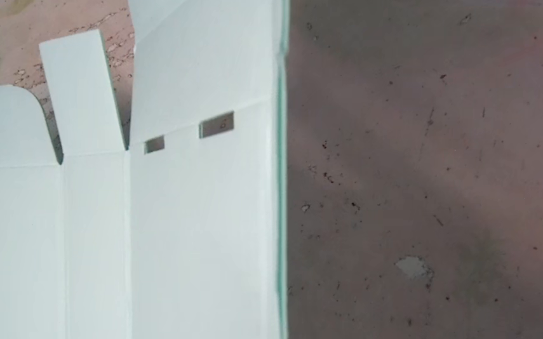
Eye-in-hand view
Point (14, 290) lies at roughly 22.2 cm from the camera.
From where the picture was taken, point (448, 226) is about 21.2 cm away.
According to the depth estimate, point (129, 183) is 21.1 cm from the camera.
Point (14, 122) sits 26.0 cm from the camera.
